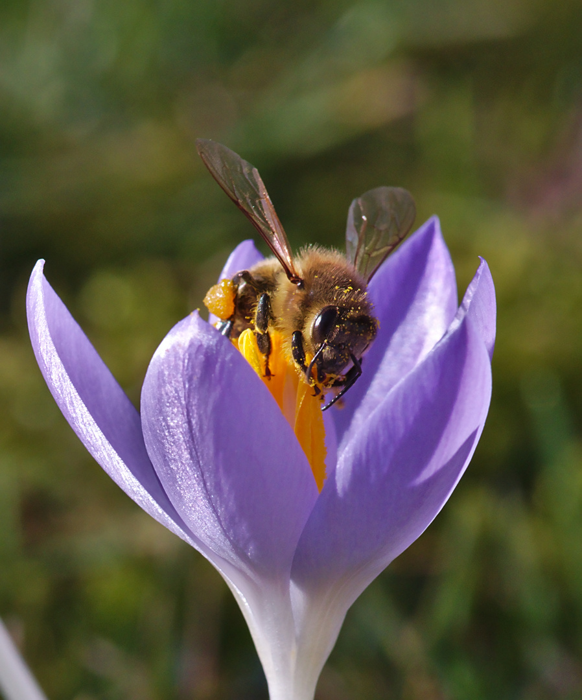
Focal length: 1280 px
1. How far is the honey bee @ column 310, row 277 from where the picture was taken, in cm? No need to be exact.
7 centimetres
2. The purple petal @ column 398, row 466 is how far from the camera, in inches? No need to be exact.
2 inches
